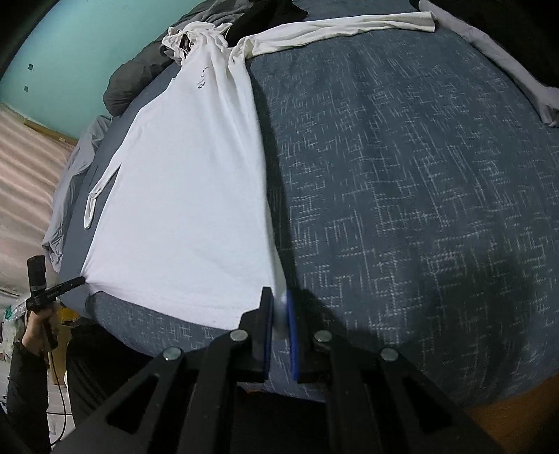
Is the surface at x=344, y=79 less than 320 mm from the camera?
Yes.

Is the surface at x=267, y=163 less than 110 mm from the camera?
No.

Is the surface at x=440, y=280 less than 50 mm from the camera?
No.

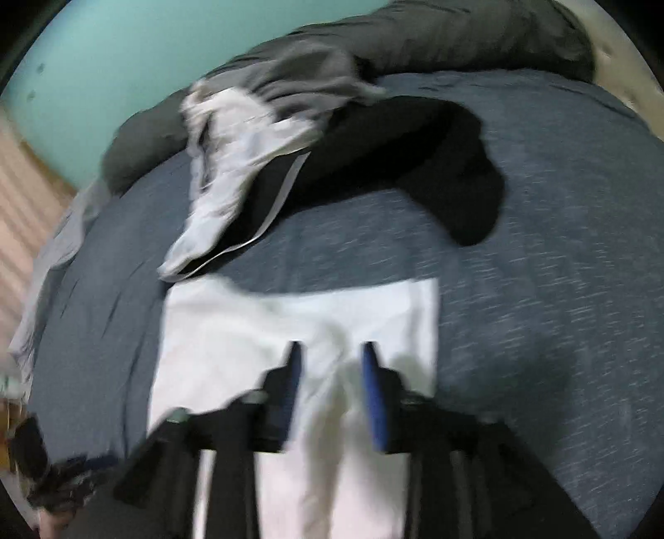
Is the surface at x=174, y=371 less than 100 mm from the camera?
No.

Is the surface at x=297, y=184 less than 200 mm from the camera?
No.

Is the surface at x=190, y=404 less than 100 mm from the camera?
No.

